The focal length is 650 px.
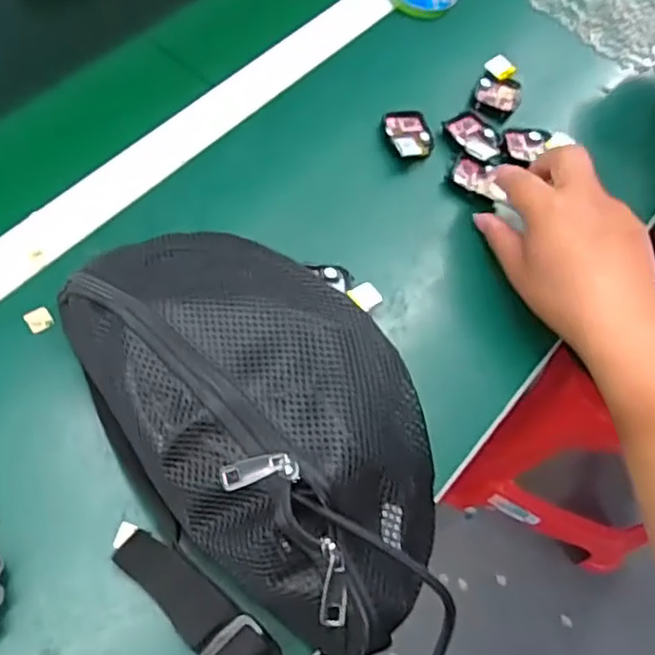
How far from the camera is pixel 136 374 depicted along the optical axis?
0.344 m

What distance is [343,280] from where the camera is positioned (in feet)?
1.563

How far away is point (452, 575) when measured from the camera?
115.6cm

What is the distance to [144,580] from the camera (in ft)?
1.141

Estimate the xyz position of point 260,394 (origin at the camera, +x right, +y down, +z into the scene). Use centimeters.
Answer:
(-3.7, 3.5, 33.7)

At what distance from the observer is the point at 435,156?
21.97 inches

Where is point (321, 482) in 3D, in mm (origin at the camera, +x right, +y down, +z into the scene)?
(-6, 75, 318)

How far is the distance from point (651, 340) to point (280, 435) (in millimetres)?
247

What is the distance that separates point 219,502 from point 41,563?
0.116 meters

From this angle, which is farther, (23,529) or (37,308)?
(37,308)

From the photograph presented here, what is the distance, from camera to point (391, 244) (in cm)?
55.2

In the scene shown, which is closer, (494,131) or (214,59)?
(494,131)

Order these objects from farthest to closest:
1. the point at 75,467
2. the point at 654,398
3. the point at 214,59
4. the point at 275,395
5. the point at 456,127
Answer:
the point at 214,59, the point at 456,127, the point at 654,398, the point at 75,467, the point at 275,395

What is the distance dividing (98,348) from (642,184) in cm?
49.6

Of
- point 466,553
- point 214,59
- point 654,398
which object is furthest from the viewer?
point 466,553

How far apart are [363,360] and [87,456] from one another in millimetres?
179

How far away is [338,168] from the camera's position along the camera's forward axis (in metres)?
0.542

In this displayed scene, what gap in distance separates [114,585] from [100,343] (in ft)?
0.451

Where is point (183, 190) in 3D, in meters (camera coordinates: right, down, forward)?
(-0.113, -0.106, 0.486)

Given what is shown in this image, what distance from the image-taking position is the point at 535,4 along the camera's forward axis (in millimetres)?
687

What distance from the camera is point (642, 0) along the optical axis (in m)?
0.720

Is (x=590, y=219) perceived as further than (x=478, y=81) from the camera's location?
No

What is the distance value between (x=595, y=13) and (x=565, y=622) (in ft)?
3.045
